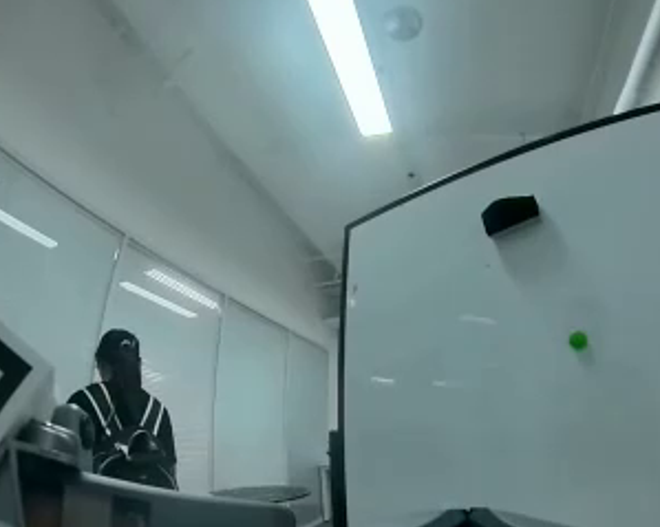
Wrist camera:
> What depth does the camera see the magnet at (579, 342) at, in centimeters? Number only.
41.8
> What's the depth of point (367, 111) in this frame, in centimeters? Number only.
199.0
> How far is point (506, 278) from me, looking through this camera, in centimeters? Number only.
57.1
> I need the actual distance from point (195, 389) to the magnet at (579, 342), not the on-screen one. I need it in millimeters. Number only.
3020
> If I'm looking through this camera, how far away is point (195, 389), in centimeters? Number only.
283.5
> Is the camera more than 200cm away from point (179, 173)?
yep
